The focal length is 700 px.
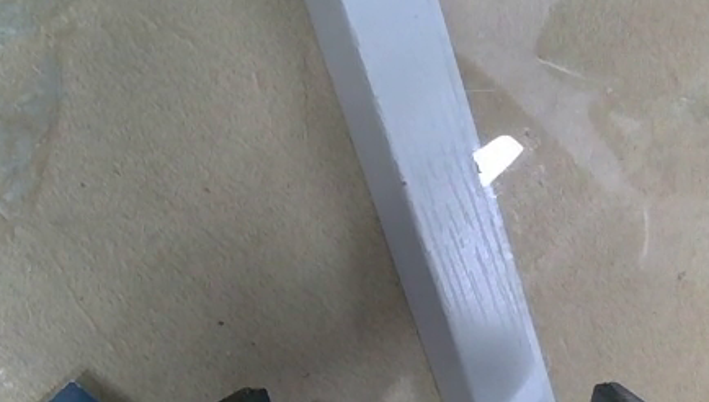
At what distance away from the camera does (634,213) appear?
194 millimetres

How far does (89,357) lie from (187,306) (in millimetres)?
22

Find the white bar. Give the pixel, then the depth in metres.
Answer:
(453, 244), 0.151 metres

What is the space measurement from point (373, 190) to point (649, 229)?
0.086 metres

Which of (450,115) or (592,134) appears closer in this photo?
(450,115)

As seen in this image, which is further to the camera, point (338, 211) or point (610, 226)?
point (610, 226)

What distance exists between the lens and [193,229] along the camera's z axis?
162 mm

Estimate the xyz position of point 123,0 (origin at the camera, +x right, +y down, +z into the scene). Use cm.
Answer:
(-4.5, -4.0, 15.5)

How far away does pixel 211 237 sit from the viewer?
0.163 m

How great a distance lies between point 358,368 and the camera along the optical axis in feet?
0.570

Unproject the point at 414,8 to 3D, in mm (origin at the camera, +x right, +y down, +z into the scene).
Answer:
(12, -38, 145)

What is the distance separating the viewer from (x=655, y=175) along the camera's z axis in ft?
0.641

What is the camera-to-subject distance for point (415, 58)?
0.478 ft

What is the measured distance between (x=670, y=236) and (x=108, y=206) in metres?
0.150

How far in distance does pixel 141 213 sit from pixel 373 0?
0.066 meters

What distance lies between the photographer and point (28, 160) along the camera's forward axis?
0.152 metres

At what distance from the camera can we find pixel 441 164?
14.9cm

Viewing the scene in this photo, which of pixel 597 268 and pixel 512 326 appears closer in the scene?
pixel 512 326
